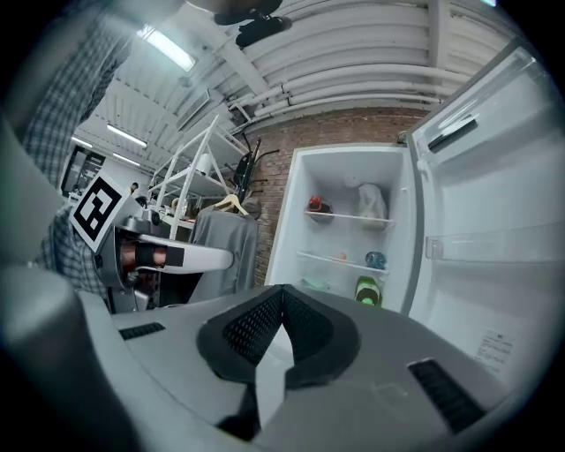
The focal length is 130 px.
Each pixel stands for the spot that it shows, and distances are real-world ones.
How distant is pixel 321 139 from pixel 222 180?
3.334 feet

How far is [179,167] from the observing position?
1559 mm

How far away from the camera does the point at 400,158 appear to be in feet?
1.205

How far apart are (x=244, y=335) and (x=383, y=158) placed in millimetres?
618

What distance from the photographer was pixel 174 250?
0.107 metres

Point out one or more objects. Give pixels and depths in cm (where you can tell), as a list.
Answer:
- pale green plate (313, 285)
- green cup (365, 289): 42.8 cm
- red bowl (317, 207): 57.6 cm
- white bag (373, 202): 56.9 cm

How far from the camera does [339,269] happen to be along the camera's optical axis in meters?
0.746

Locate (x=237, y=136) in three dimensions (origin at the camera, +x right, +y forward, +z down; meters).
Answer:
(-0.751, 1.906, -1.431)

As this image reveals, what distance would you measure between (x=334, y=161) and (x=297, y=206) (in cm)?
25.2

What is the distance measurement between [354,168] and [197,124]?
2.476 m

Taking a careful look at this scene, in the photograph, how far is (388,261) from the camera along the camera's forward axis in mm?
456

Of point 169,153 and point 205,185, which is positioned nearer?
point 205,185

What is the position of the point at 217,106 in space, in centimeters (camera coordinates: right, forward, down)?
(-87.6, 134.5, -157.6)

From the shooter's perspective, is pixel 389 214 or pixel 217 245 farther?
pixel 217 245

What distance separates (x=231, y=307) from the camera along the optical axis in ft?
0.212

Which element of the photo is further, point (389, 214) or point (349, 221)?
point (349, 221)

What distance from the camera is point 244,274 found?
681mm

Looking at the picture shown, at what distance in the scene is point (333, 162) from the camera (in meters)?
0.534
